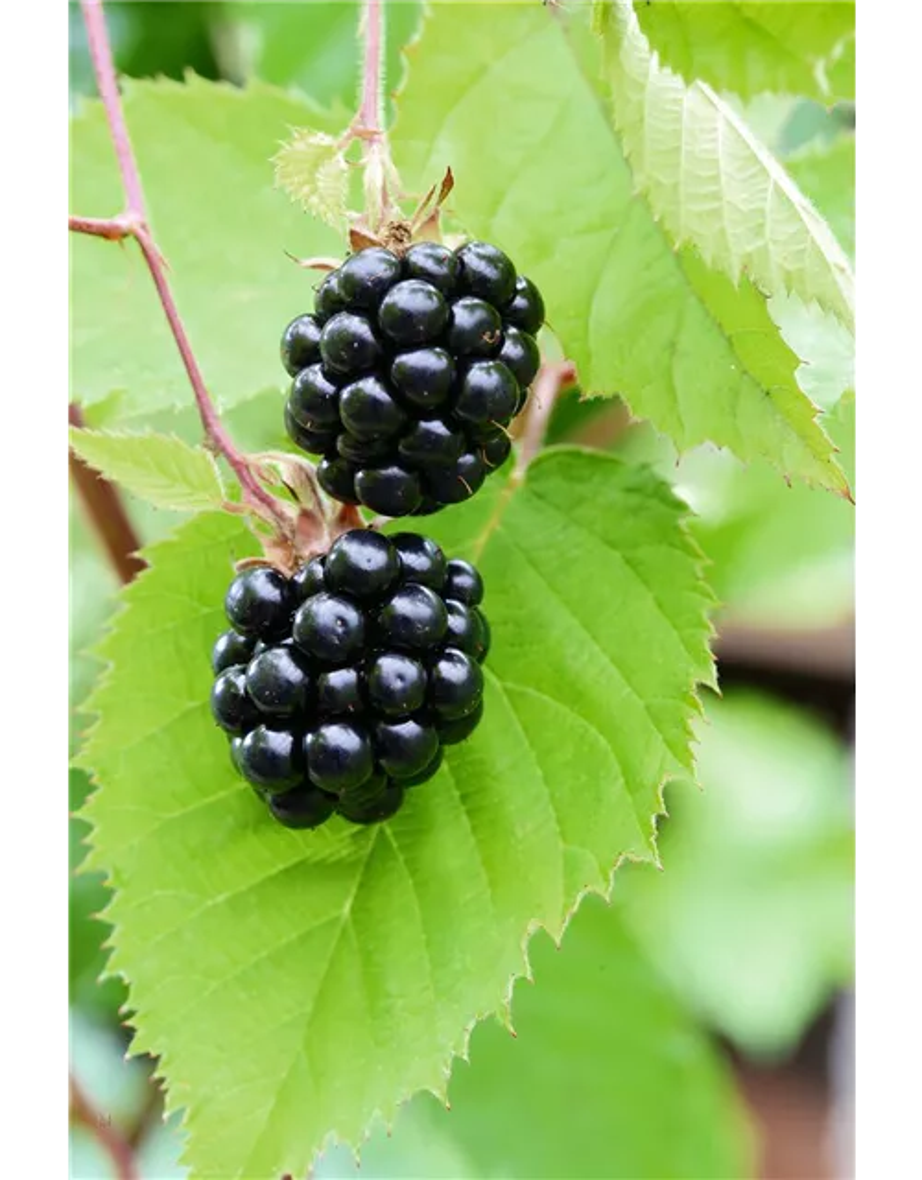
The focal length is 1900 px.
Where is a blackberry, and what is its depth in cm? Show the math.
Position in the image: (351, 677)
Endpoints: (262, 802), (439, 548)
Size in pixels = √((439 − 262)² + (802 − 548)²) = 310 px
True size ≈ 2.1 cm
Depth = focal length × true size / size in pixels = 1900 × 2.1 / 310 = 12.9 cm
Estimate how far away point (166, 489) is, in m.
0.132
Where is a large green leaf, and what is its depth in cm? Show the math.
Position in the image: (425, 887)
Endpoints: (159, 1053), (679, 506)
Size in pixels = √((679 − 159)² + (1053 − 506)²) = 755 px
True size ≈ 5.8 cm
Depth = focal length × true size / size in pixels = 1900 × 5.8 / 755 = 14.6 cm
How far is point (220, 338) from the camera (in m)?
0.175
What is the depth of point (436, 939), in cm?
14.4
